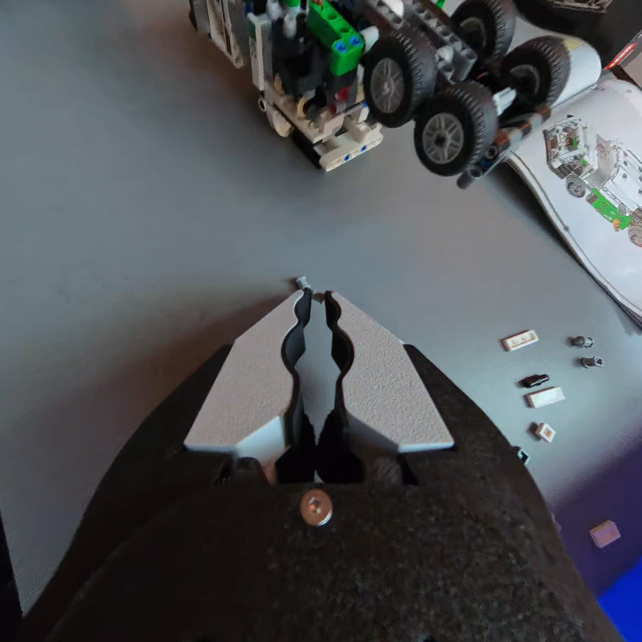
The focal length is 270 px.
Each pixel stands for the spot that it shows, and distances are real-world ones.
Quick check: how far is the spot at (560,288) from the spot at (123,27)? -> It comes to 38.7cm.
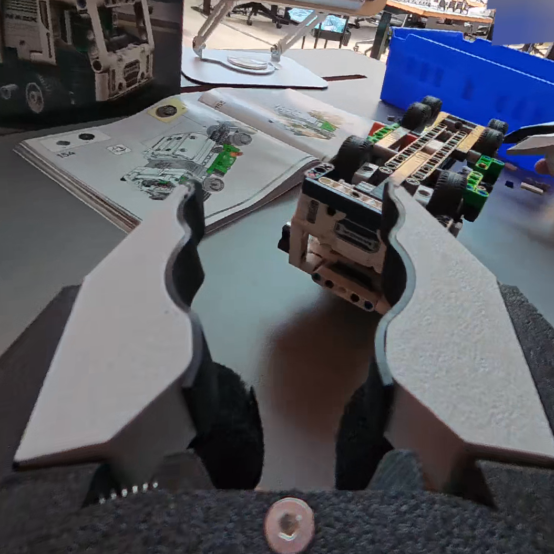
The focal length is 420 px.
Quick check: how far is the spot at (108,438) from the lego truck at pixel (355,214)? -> It comes to 14.8cm.
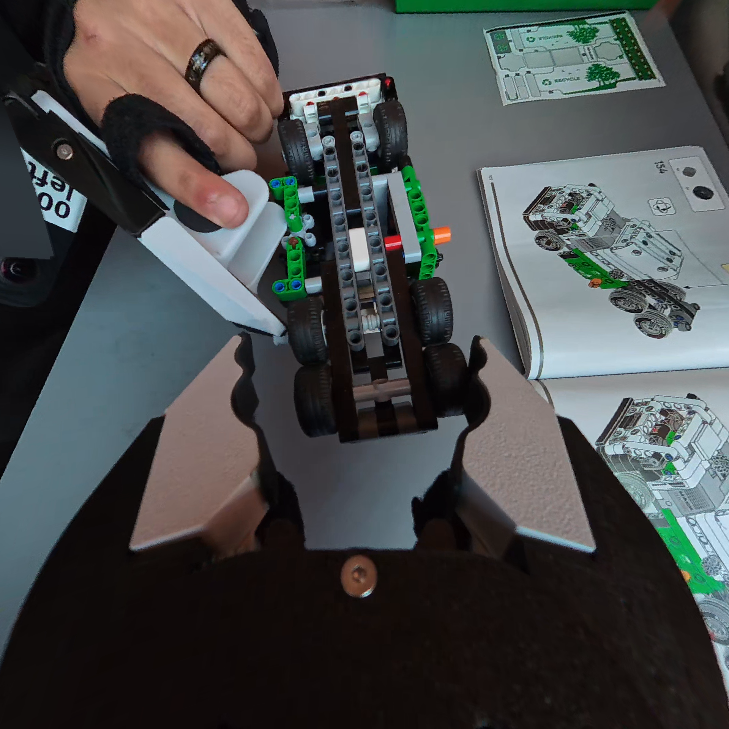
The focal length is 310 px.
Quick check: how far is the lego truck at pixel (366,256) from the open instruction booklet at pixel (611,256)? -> It comes to 19.5cm.
